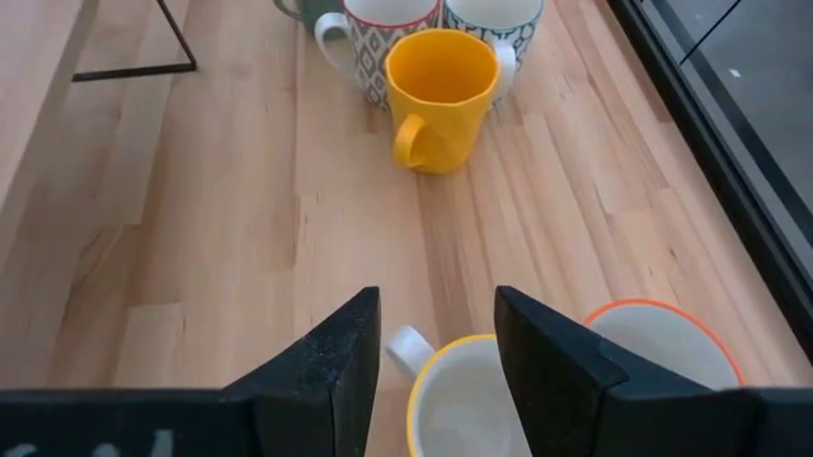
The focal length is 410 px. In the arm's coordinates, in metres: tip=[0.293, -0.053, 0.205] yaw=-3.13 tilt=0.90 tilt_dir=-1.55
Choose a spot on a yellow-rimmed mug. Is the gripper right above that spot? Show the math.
Yellow-rimmed mug: pixel (464, 400)
Where the gripper would land: (430, 382)
Error right in the image ≈ 0.019 m
Error up in the image ≈ -0.005 m
Image right, in the arm's axes = (cos(yaw), sin(yaw)) = (cos(-3.13), sin(-3.13)) = (-1.000, -0.012)
Image up, in the arm's axes = (-sin(yaw), cos(yaw)) = (0.012, -1.000)
Move = error right · image right + error up · image up = 0.019 · (-1.000, -0.012) + (-0.005) · (0.012, -1.000) = (-0.019, 0.005) m
Target = tip + move = (0.293, -0.053) + (-0.019, 0.005) = (0.274, -0.048) m
Distance to move = √((-0.019)² + 0.005²) = 0.01965 m
Lined up (within 0.02 m)? 0.01965 < 0.02, so yes
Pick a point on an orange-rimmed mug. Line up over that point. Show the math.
Orange-rimmed mug: pixel (661, 343)
Where the gripper would land: (430, 382)
Error right in the image ≈ 0.130 m
Error up in the image ≈ 0.023 m
Image right, in the arm's axes = (cos(yaw), sin(yaw)) = (cos(-3.13), sin(-3.13)) = (-1.000, -0.012)
Image up, in the arm's axes = (-sin(yaw), cos(yaw)) = (0.012, -1.000)
Move = error right · image right + error up · image up = 0.130 · (-1.000, -0.012) + 0.023 · (0.012, -1.000) = (-0.130, -0.025) m
Target = tip + move = (0.293, -0.053) + (-0.130, -0.025) = (0.163, -0.078) m
Distance to move = √((-0.130)² + (-0.025)²) = 0.132 m
Lined up before moving (within 0.02 m)? 0.132 ≥ 0.02, so no
